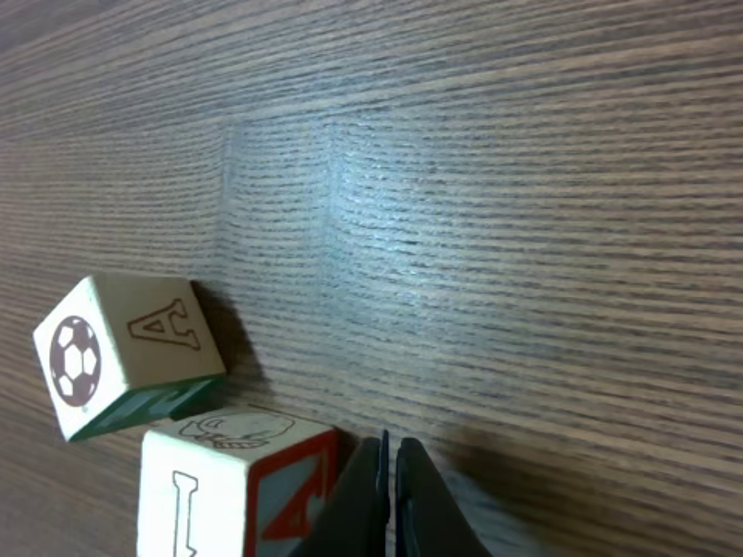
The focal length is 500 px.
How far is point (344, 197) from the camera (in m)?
0.121
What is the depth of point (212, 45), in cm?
14.4
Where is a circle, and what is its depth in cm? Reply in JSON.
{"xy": [75, 350], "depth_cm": 11.9}
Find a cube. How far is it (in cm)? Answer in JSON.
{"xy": [129, 358], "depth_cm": 11.4}
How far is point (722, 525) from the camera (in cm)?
8.3
